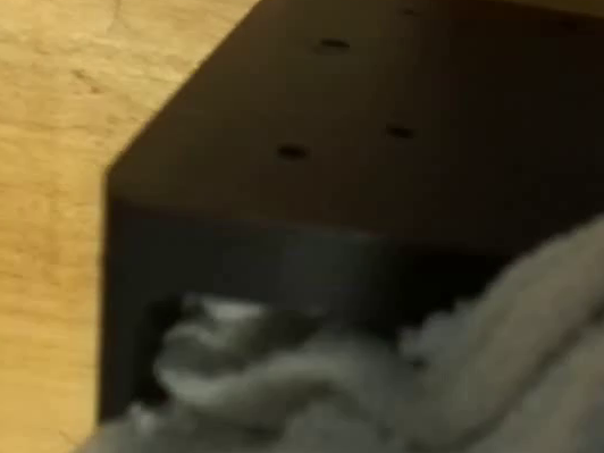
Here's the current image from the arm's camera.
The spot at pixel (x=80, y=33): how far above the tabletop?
It's 0.0 cm up.
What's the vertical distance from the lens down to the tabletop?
The camera is at 20.8 cm.
